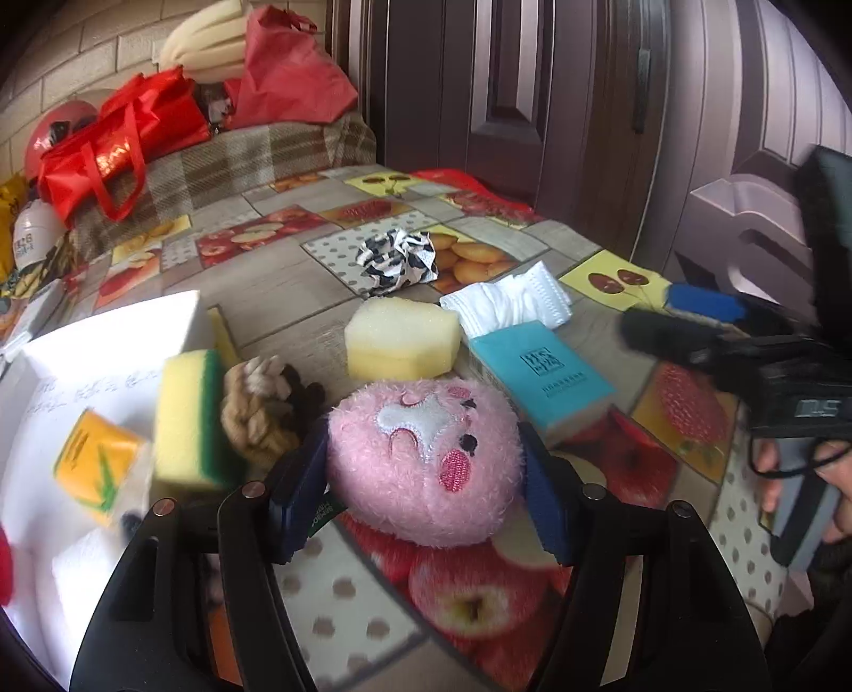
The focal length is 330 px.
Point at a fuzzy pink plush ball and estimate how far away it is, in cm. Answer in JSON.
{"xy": [424, 460], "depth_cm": 9.5}
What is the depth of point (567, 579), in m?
0.104
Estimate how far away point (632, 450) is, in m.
0.152
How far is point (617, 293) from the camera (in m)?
0.273
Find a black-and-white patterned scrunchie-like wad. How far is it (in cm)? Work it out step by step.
Pixel: (398, 258)
Edges: (364, 268), (434, 248)
Apparent size = √((434 - 364)² + (268 - 248)²) = 73 px
Actual size ≈ 5.7 cm
Distance from the camera = focal length × actual size / apparent size = 330 × 5.7 / 73 = 25.8 cm
